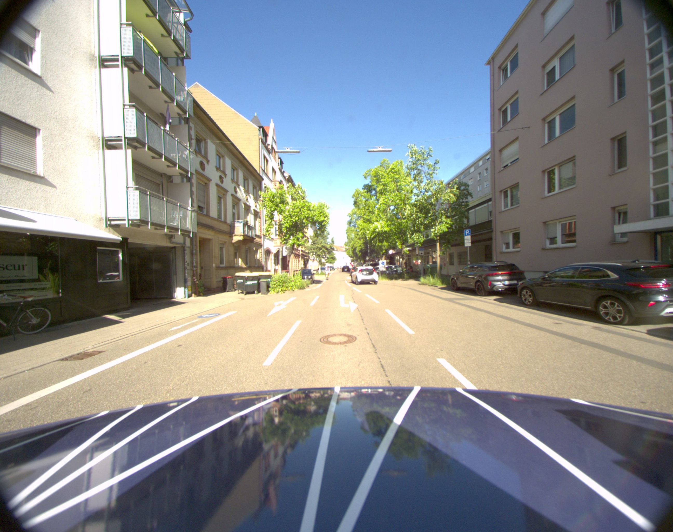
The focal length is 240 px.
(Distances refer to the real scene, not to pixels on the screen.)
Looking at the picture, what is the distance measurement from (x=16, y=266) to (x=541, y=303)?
1508 centimetres

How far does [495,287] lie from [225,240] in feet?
54.5

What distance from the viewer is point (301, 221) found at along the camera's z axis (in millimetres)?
16618

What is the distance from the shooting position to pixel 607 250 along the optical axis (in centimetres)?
964

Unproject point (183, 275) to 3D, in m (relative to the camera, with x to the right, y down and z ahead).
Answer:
(-8.08, 0.35, 12.39)

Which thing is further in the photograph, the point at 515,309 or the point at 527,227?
the point at 527,227

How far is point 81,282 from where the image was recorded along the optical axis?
297 inches

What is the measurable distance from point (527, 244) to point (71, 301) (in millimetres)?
20456

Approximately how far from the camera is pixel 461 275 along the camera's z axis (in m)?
13.1

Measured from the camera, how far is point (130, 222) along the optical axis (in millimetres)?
8050

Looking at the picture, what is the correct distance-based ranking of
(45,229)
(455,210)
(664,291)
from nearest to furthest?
(664,291) < (45,229) < (455,210)

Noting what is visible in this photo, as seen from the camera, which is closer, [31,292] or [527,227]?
[31,292]

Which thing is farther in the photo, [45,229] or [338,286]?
[338,286]

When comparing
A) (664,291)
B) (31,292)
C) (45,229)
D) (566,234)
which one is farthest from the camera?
(566,234)

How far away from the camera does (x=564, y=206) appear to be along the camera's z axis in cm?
1148

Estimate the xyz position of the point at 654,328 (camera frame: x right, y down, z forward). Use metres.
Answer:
(7.58, 1.44, 5.65)

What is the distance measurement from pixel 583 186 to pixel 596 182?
555mm

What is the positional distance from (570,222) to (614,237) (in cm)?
216

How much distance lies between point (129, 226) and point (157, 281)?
5.05 meters

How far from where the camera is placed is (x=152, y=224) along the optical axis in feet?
28.5

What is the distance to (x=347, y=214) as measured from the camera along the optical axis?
212 feet

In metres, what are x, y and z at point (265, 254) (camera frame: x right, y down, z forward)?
(-7.94, -1.52, 25.97)

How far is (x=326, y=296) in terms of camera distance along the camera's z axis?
13631 millimetres
